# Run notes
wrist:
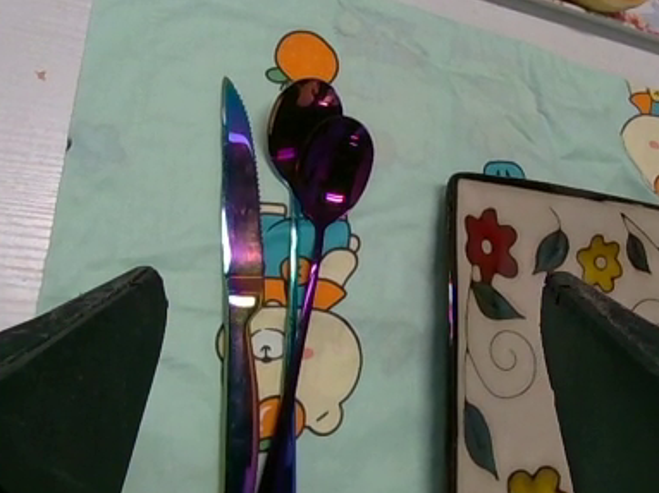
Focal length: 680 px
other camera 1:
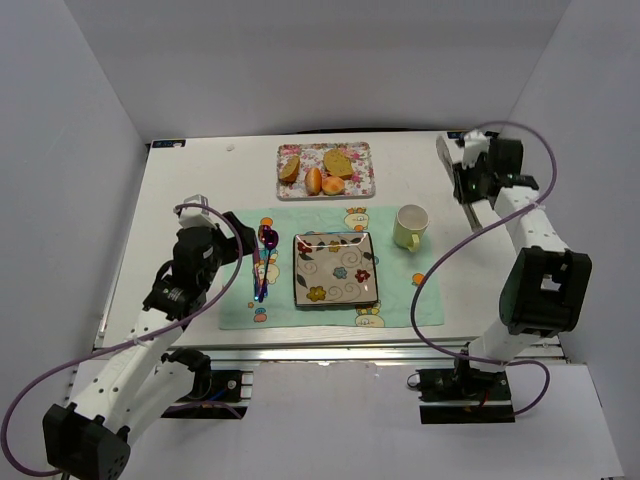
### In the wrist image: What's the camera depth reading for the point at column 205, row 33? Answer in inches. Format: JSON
{"estimate_in": 13.7}

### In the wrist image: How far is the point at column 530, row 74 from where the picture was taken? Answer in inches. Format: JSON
{"estimate_in": 16.5}

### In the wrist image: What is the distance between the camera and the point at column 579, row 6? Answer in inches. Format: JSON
{"estimate_in": 17.2}

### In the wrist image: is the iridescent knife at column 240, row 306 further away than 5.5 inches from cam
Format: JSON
{"estimate": true}

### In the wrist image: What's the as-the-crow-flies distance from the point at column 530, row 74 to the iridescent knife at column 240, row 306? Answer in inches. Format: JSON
{"estimate_in": 9.4}

